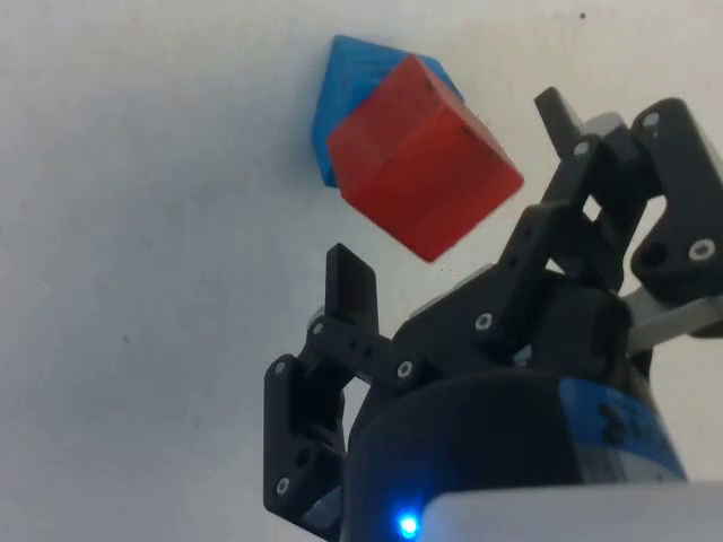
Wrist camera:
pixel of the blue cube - (339, 84)
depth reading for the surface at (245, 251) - 36.6 cm
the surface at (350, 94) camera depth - 26.7 cm
